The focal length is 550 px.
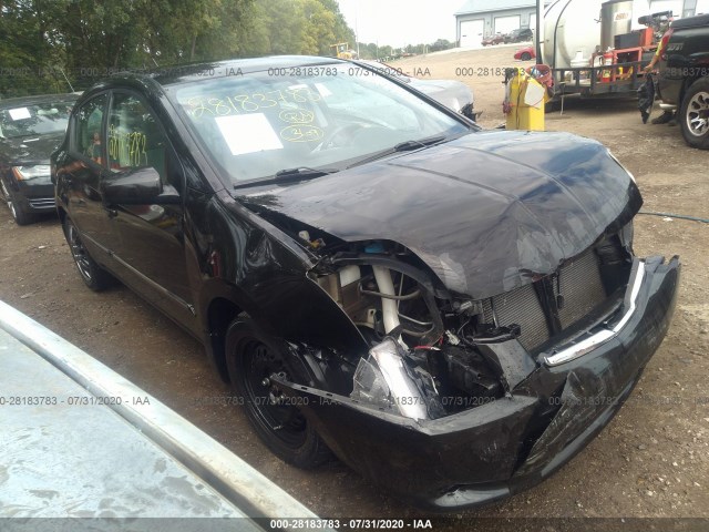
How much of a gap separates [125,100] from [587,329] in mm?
2965

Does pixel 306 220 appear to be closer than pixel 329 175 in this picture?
Yes

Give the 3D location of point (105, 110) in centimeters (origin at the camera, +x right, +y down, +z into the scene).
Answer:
(-170, -106, 376)

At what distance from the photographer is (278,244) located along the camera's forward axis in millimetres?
2211

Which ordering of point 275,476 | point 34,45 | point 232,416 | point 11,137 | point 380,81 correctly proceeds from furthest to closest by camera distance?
point 34,45 → point 11,137 → point 380,81 → point 232,416 → point 275,476

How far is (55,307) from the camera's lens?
16.0 feet

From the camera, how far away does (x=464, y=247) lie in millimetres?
1981

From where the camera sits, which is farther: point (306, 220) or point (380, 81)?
point (380, 81)

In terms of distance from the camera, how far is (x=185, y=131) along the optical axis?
2.80m

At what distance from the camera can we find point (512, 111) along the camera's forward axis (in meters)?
8.10

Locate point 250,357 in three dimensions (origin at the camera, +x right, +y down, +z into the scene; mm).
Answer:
(-510, 450, 2707)

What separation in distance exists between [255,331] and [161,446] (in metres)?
1.03

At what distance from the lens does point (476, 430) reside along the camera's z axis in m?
1.78

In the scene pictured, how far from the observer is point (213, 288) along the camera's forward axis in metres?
2.65

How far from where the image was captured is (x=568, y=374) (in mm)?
1941

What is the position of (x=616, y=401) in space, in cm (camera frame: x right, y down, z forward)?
(108, 56, 226)

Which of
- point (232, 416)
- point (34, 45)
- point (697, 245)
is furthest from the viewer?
point (34, 45)

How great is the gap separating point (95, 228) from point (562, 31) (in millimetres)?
10775

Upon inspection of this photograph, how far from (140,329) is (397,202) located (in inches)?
113

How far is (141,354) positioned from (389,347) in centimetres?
251

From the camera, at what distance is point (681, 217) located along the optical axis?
490 centimetres

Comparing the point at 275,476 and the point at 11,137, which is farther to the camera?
the point at 11,137

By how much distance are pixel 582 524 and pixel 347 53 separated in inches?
1503
